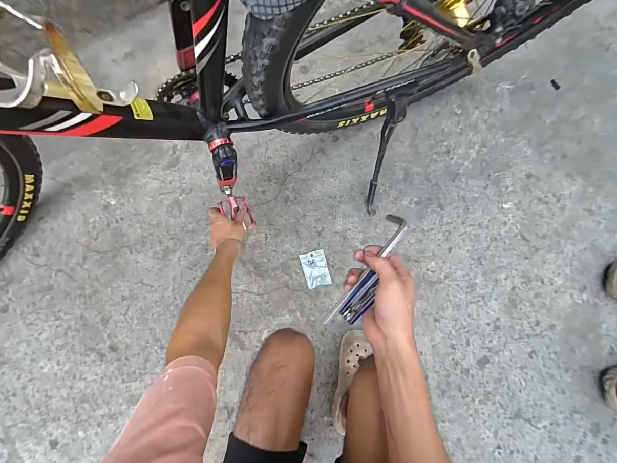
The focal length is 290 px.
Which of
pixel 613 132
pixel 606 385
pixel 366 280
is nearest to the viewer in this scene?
pixel 366 280

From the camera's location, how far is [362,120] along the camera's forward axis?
0.786 m

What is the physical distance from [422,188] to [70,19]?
108.2 cm

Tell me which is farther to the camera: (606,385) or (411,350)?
(606,385)

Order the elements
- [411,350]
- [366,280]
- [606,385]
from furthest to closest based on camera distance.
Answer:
[606,385] > [366,280] > [411,350]

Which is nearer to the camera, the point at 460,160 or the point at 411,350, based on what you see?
the point at 411,350

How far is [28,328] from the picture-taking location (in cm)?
78.6

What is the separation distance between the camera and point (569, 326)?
0.793 metres

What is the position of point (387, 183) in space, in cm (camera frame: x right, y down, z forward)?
(22.6, -13.9, 82.7)

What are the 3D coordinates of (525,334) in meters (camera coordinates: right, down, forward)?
(0.592, 0.280, 0.786)

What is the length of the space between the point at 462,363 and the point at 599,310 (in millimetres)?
402

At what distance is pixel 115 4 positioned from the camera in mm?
825

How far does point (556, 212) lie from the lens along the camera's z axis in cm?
82.2

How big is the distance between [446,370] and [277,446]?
54.7cm

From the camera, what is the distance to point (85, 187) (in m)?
0.819

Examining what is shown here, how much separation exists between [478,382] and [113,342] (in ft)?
3.254

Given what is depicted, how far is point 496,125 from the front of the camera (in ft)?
2.741

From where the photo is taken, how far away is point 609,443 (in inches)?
29.39

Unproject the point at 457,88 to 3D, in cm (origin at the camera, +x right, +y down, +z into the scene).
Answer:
(43.7, -41.9, 84.5)

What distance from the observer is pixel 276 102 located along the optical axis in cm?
48.6

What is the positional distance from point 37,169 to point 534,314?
132.3cm

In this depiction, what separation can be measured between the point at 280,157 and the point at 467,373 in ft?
2.583
